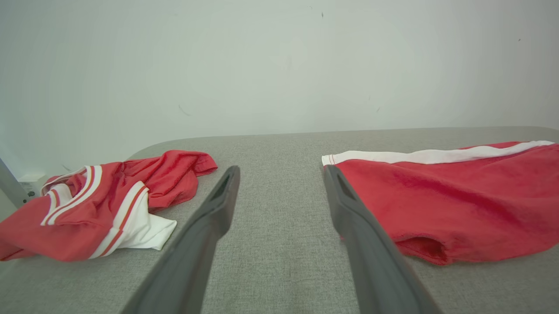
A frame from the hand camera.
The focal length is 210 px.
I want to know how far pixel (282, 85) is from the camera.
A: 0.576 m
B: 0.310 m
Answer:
A
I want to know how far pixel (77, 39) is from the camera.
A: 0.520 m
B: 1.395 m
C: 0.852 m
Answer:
A
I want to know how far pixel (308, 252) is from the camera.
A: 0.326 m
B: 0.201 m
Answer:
B
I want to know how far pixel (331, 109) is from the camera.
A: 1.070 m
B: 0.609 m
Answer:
B
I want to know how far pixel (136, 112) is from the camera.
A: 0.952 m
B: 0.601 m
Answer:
B
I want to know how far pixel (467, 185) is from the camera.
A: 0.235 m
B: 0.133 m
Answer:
A
